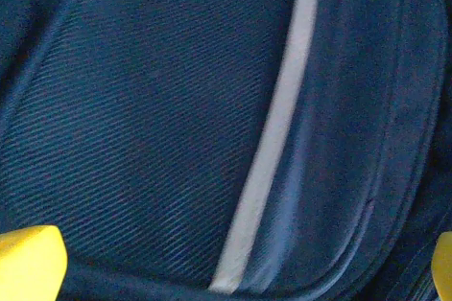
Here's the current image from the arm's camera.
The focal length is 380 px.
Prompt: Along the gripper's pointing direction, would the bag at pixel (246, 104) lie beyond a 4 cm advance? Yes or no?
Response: yes

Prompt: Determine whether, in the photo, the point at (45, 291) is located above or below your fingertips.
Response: below

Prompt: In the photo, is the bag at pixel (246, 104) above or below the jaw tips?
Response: above

